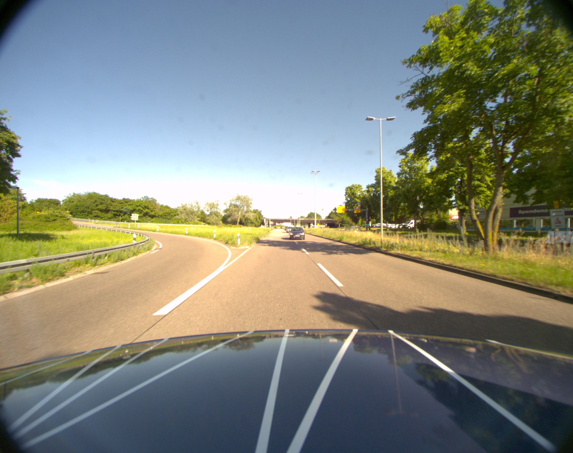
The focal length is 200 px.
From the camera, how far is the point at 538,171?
738 inches

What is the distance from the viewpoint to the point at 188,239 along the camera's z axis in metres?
25.6

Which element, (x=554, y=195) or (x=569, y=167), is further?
(x=554, y=195)

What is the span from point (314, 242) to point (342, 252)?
279 inches

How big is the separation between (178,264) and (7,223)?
41.9 meters

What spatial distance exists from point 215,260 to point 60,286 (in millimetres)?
5257

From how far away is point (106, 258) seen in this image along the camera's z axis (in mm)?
9561

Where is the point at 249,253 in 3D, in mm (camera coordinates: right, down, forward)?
(-2383, 1531, 12453)

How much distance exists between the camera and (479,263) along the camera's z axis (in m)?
6.84

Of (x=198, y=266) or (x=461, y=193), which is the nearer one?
(x=198, y=266)

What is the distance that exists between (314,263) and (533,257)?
6.82m

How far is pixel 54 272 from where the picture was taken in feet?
21.3

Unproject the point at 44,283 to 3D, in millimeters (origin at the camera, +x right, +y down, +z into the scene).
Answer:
(-7329, 1647, 6075)

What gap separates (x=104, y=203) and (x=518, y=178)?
111m

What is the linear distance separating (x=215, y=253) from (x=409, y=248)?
11.5 metres

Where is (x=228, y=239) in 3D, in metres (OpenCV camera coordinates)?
(-5.88, 1.06, 19.90)

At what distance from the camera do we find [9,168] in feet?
34.9

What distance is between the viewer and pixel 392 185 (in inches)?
1793

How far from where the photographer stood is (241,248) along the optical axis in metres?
14.6

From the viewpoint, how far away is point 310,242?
2017cm

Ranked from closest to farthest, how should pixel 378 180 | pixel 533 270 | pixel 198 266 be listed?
1. pixel 533 270
2. pixel 198 266
3. pixel 378 180

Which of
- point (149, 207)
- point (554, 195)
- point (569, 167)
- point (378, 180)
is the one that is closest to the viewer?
point (569, 167)

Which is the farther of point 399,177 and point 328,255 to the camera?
point 399,177
